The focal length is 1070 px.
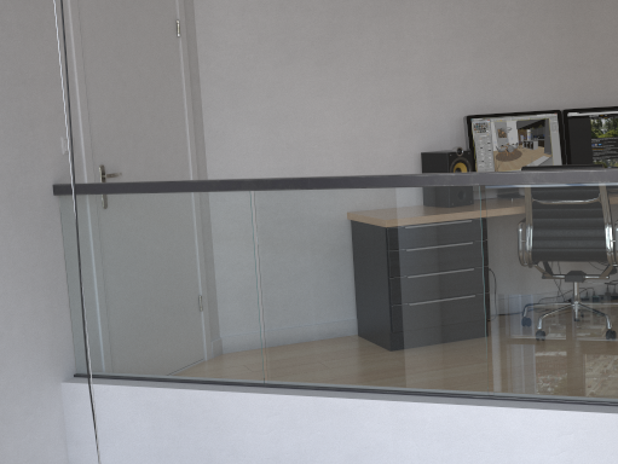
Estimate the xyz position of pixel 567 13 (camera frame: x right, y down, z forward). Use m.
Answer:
(1.66, -1.40, 6.81)

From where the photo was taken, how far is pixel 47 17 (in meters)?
4.95

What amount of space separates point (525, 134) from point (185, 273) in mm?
2783

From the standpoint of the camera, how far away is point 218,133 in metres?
6.15

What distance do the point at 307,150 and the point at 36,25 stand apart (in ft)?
6.30

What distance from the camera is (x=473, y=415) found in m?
4.12

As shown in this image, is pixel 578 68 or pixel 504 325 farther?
pixel 578 68

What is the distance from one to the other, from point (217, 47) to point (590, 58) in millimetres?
2476

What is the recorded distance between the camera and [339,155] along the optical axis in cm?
639

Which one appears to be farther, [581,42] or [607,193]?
[581,42]

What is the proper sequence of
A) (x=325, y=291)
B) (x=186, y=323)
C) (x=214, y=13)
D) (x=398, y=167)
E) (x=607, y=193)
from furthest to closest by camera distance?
(x=398, y=167) → (x=214, y=13) → (x=186, y=323) → (x=325, y=291) → (x=607, y=193)

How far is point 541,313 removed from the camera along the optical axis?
406 cm

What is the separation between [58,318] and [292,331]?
115cm

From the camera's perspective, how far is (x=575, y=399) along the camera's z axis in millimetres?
4042

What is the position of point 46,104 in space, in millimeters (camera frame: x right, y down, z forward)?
(-1169, -570, 4937)

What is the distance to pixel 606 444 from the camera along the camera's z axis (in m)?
3.91

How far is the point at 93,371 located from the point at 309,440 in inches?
45.9

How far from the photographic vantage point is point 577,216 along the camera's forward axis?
155 inches

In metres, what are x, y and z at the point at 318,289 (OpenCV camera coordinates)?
(0.04, 0.24, 4.47)

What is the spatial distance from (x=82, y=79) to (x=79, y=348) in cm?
126

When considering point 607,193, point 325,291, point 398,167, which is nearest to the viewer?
point 607,193

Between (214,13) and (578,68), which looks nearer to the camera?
(214,13)

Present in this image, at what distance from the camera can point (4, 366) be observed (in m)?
4.67
